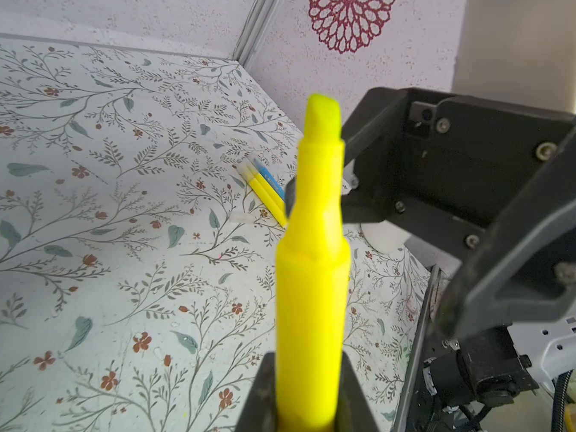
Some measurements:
Quick check: how far is the surface at (203,417) from the surface at (209,67)? Answer in inches. Tell me briefly. Answer: Straight line: 24.0 inches.
How far from the camera would you say the surface at (209,67) is? Answer in inches. Tell me briefly. Answer: 25.2 inches or so.
How far away does the surface at (9,251) sit from the point where this was shot? Answer in inches. Tell me briefly. Answer: Looks like 10.6 inches.
From this vantage point, how far off is the surface at (227,214)? Answer in inches. Tell me briefly. Answer: The camera is 16.6 inches from the surface at (227,214).
The surface at (242,217) is how far from the surface at (243,13)? Answer in inches. Tell me briefly. Answer: My estimate is 21.2 inches.
I need the actual distance from the surface at (289,112) to the surface at (227,214), not the on-screen one. Answer in inches. Tell me briefly. Answer: Close to 18.7 inches.
